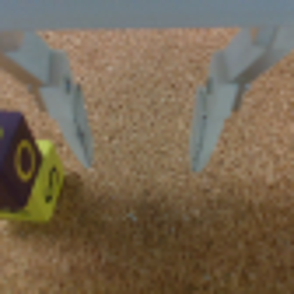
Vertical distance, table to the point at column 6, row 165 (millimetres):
65
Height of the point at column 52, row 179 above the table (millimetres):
18
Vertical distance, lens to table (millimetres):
196
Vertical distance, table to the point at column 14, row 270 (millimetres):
0
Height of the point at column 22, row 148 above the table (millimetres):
57
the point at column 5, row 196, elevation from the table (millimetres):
46
